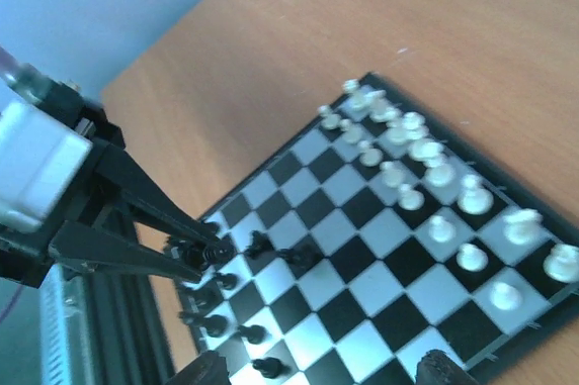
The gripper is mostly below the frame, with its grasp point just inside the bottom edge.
### So is the board at (388, 297) left of the fingers, or right of them? Reply in plain English.
That's right.

### Is the tiny black chess pawn at (270, 368) to the gripper's left or to its right? Reply in plain English.
Confirmed: left.

### So how far away from us is the tiny black chess pawn at (270, 368) in this picture? Reply in plain English.
Close to 0.295 metres.

